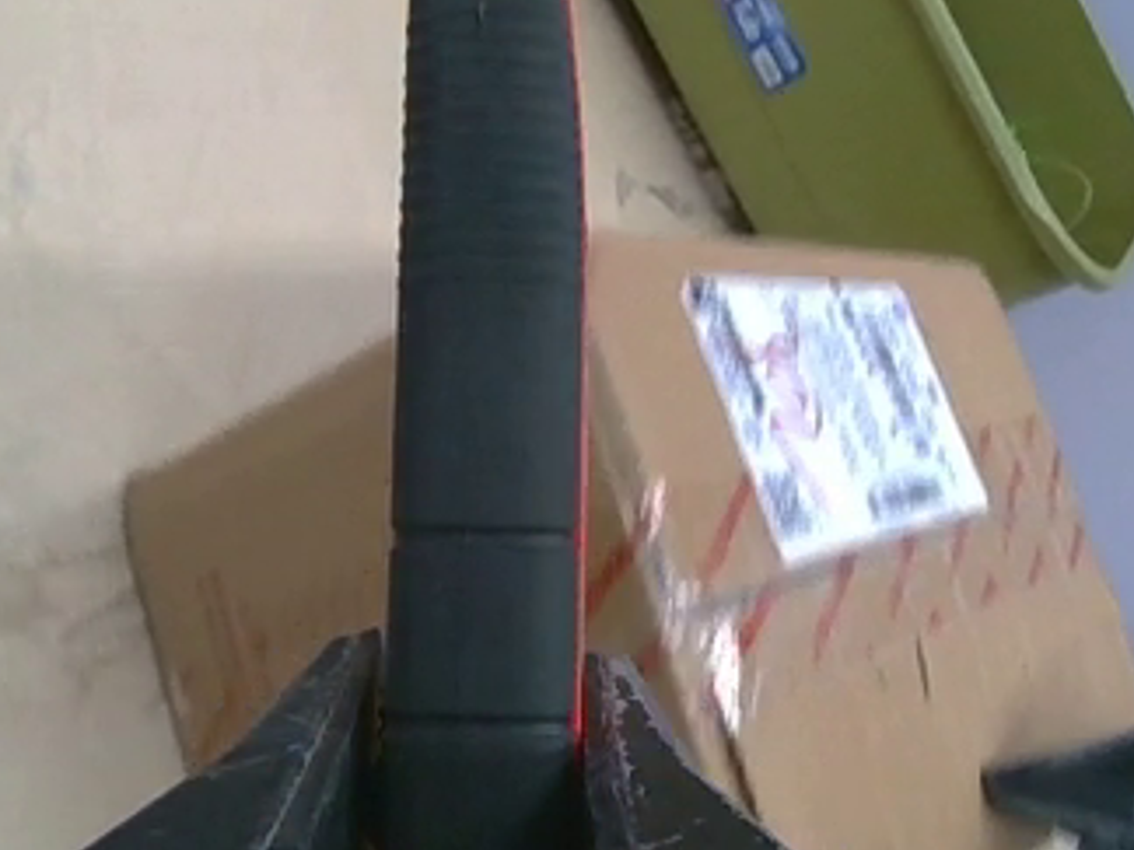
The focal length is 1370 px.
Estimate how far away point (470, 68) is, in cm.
12.3
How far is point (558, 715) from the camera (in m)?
0.116
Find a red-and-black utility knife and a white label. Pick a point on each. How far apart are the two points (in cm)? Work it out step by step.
Red-and-black utility knife: at (488, 397), depth ≈ 11.9 cm
White label: at (855, 449), depth ≈ 37.4 cm
Offset in the image plane ≈ 8.8 cm
Depth offset = 37.4 - 11.9 = 25.5 cm
Total distance = √(offset in the image plane² + depth offset²) = √(8.8² + 25.5²) = 27.0 cm
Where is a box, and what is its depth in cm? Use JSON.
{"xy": [855, 589], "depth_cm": 34.9}
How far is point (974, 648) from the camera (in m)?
0.387
